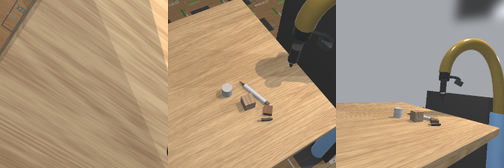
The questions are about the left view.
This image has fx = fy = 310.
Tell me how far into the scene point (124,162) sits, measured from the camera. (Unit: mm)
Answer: Roughly 193 millimeters.
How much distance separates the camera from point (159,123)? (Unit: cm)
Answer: Looks like 18.5 centimeters.
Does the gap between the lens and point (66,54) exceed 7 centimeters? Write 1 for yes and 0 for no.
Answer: 1
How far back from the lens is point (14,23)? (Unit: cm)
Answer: Depth: 104.5 centimeters.
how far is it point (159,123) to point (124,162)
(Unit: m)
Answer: The distance is about 0.032 meters.
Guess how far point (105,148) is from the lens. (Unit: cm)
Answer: Roughly 18.7 centimeters from the viewpoint.
